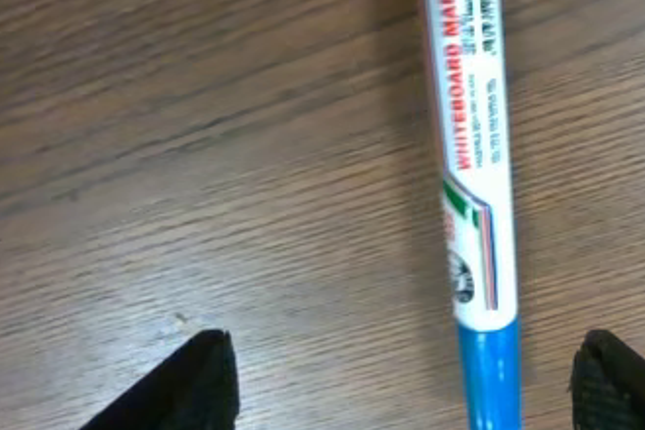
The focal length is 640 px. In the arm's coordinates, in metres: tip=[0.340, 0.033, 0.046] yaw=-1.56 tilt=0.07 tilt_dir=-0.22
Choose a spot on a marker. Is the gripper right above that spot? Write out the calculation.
Marker: at (473, 134)
Spot straight below the gripper: (405, 189)
Gap right in the image: about 0.013 m
Gap up in the image: about 0.020 m
Image right, in the arm's axes = (cos(yaw), sin(yaw)) = (cos(-1.56), sin(-1.56)) = (0.011, -1.000)
Image up, in the arm's axes = (-sin(yaw), cos(yaw)) = (1.000, 0.011)
Move = gap right * image right + gap up * image up = 0.013 * (0.011, -1.000) + 0.020 * (1.000, 0.011) = (0.020, -0.013) m
New position = tip + move = (0.340, 0.033) + (0.020, -0.013) = (0.360, 0.020) m
Length of the move = sqrt(0.020^2 + (-0.013)^2) = 0.024 m
Lined up (within 0.02 m)? 0.024 >= 0.02, so no
